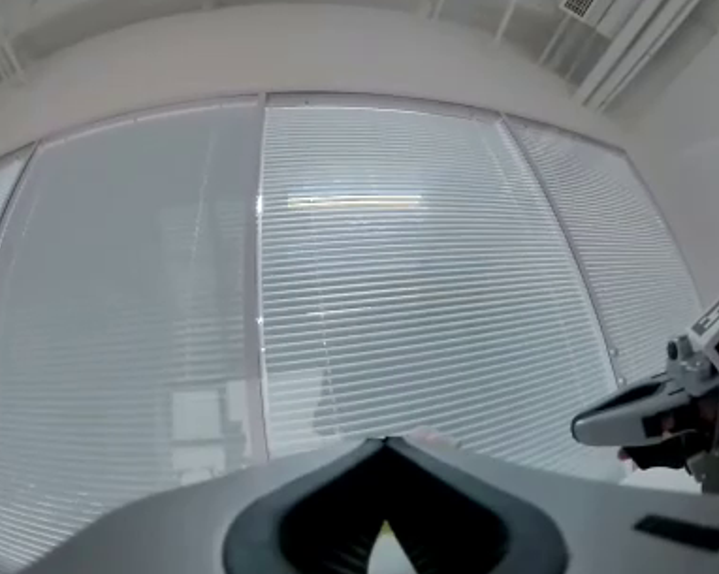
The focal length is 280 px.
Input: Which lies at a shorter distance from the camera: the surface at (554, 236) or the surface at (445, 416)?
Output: the surface at (445, 416)
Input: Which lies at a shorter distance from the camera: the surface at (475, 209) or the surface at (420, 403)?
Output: the surface at (420, 403)
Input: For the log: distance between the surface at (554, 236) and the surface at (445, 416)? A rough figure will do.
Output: about 733 millimeters
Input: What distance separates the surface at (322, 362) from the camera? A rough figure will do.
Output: about 618 millimeters
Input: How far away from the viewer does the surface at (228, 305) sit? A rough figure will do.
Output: about 634 millimeters
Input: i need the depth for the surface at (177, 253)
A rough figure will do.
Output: about 662 millimeters
